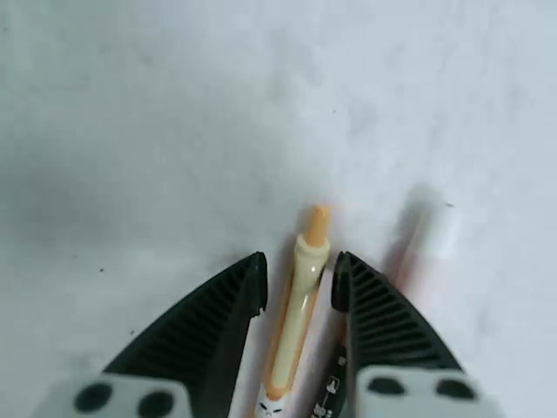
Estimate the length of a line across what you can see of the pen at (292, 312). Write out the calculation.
Actual size ≈ 1.0 cm
Edges: (282, 310), (310, 317)
Size in the image = √((310 - 282)² + (317 - 310)²) = 29 px
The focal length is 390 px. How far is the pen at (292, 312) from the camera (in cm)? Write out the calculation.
Depth = focal length × actual size / size in the image = 390 × 1.0 / 29 = 13.4 cm
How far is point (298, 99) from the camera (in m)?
0.120
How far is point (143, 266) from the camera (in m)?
0.134
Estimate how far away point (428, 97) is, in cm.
12.0
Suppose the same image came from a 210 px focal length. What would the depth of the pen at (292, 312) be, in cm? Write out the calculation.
Depth = focal length × actual size / size in the image = 210 × 1.0 / 29 = 7.2 cm
